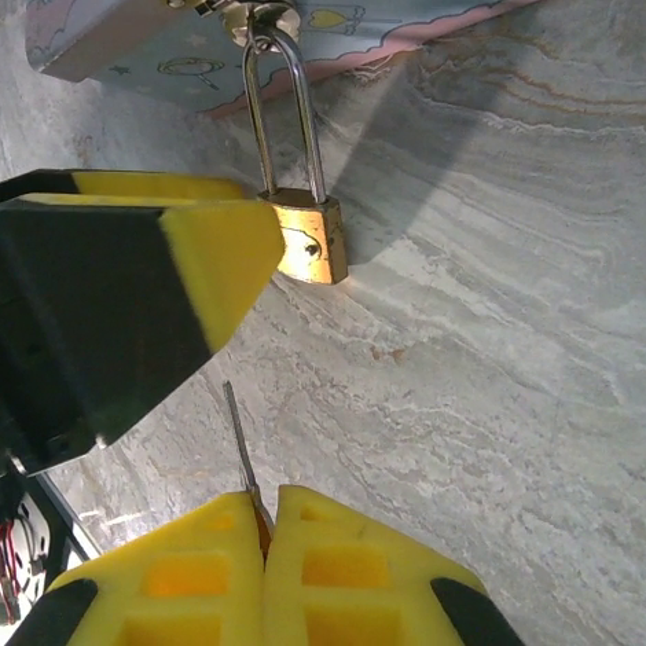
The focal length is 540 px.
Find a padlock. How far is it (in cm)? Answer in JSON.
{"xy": [308, 213], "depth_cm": 15.8}
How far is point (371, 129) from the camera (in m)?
0.17
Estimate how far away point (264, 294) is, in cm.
20.3
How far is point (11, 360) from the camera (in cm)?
11.5
